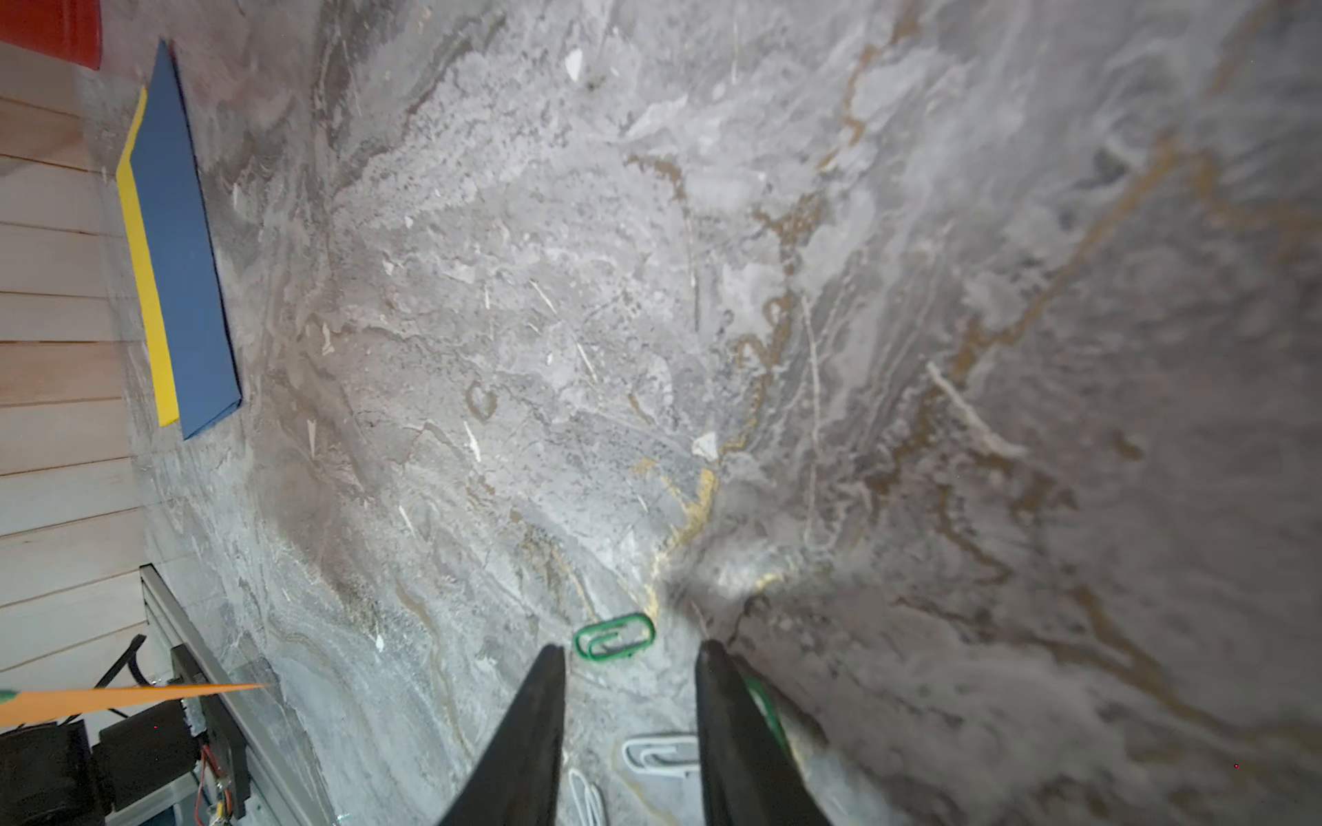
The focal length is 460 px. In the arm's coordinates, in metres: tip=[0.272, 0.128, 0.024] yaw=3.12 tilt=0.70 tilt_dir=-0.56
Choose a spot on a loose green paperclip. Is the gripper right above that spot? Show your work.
Loose green paperclip: pixel (615, 636)
Where the gripper would land: (678, 631)
Gap right in the picture ≈ -0.019 m
Gap up in the picture ≈ -0.007 m
Picture right, in the arm's axes = (cos(yaw), sin(yaw)) = (cos(3.12), sin(3.12)) = (-1.000, 0.022)
Picture up, in the arm's axes = (-sin(yaw), cos(yaw)) = (-0.022, -1.000)
Move = gap right · picture right + gap up · picture up = -0.019 · (-1.000, 0.022) + (-0.007) · (-0.022, -1.000) = (0.019, 0.007) m
Goal = tip + move = (0.272, 0.128) + (0.019, 0.007) = (0.291, 0.135) m
Length of the move = √(0.019² + 0.007²) = 0.02025 m
Lined up (within 0.02 m)? 0.02025 ≥ 0.02, so no
